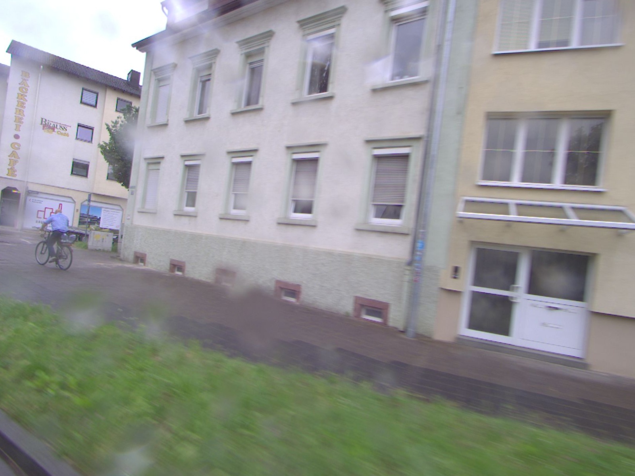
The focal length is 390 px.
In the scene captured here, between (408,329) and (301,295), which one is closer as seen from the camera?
(408,329)

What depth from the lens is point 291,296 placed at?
10.9m

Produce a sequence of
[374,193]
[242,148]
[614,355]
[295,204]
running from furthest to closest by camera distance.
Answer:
[242,148] > [295,204] > [374,193] > [614,355]

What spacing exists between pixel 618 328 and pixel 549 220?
2.48m

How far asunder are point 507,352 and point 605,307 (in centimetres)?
187

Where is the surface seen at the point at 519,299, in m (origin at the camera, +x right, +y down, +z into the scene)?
(4.08, 1.20, 7.96)

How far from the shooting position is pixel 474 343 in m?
7.96

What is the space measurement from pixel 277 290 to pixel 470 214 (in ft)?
18.2

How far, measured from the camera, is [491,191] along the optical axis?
8083 millimetres

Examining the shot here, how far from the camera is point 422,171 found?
8866 mm

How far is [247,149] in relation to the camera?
1238 cm

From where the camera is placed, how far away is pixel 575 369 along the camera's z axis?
284 inches

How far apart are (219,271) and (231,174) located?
3.10m

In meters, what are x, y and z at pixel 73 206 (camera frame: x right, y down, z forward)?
(-19.67, -2.42, 31.27)

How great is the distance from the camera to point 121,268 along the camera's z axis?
539 inches

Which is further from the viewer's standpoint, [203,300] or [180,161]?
[180,161]

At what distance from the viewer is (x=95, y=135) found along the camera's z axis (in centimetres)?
3193

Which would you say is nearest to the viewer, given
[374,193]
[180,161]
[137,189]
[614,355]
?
[614,355]

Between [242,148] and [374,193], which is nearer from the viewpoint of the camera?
[374,193]

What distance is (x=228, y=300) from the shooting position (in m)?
9.75

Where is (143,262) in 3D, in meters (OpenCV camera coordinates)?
(-7.09, 0.97, 15.77)

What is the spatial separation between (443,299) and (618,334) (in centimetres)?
307

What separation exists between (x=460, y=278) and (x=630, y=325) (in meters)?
3.00
